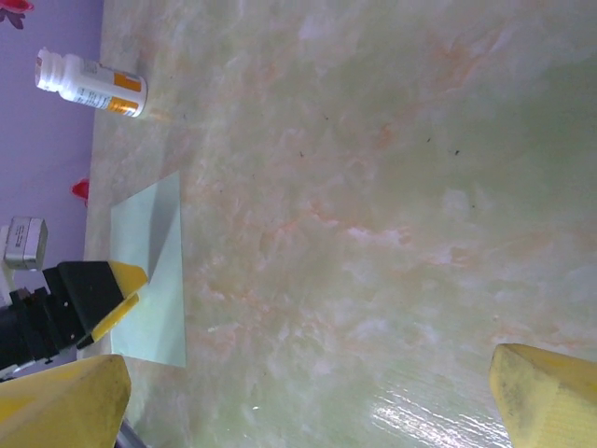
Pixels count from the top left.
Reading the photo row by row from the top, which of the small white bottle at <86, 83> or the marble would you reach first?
the small white bottle

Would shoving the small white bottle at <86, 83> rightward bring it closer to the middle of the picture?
yes

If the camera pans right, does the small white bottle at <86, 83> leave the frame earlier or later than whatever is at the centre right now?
earlier

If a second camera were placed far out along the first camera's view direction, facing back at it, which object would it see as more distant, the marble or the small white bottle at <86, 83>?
the marble

